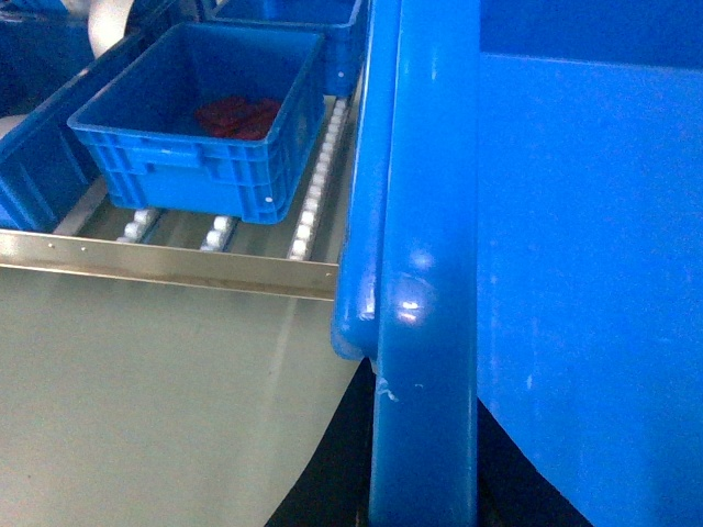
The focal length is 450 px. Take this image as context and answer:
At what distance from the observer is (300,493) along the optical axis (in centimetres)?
6.2

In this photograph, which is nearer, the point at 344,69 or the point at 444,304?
the point at 444,304

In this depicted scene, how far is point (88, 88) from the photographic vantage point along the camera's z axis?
748 mm

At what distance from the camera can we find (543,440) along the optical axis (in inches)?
8.33

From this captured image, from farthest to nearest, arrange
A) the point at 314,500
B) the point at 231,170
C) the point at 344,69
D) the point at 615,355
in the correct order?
1. the point at 344,69
2. the point at 231,170
3. the point at 615,355
4. the point at 314,500

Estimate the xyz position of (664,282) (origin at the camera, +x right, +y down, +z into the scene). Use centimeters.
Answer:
(16.2, 0.6, 23.7)

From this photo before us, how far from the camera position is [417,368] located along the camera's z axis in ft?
0.219

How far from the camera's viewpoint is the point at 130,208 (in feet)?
2.530

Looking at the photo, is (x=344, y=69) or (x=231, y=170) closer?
(x=231, y=170)

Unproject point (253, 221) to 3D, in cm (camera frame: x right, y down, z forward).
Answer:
(-18.4, -8.7, 75.3)

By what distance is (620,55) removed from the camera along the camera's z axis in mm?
268

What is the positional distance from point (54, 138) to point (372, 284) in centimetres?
82.3

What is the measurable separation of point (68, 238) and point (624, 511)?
0.794 m

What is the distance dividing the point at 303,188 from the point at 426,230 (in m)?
0.839

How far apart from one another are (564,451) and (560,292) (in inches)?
3.14

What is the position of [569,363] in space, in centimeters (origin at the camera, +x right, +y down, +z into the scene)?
(10.5, 4.7, 22.4)

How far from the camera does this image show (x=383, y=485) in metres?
0.065

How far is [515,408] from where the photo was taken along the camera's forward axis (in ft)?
0.716

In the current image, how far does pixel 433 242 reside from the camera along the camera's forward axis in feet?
0.235

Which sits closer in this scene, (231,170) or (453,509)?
(453,509)

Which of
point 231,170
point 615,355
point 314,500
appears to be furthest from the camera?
point 231,170

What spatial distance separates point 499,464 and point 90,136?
75.8 cm

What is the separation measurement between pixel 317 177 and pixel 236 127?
0.735 ft
